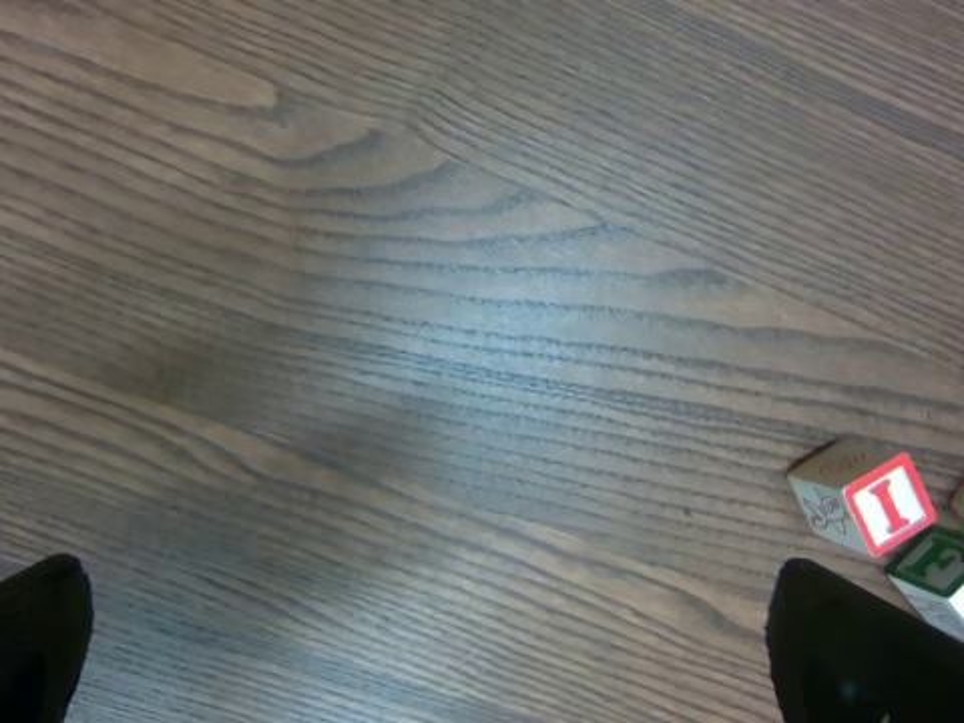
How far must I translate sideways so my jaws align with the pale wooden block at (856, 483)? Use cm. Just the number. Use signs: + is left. -16.0
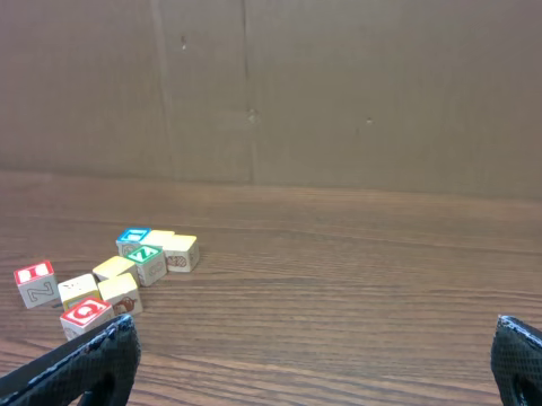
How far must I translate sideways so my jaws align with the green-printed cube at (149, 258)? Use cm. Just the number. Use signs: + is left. +17.7
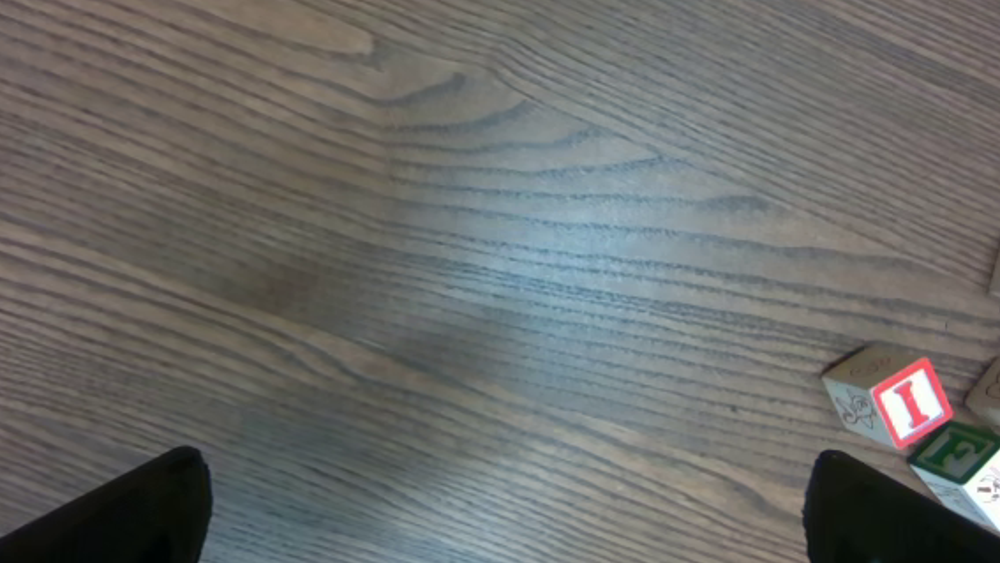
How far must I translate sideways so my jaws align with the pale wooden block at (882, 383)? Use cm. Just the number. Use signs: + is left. -16.0
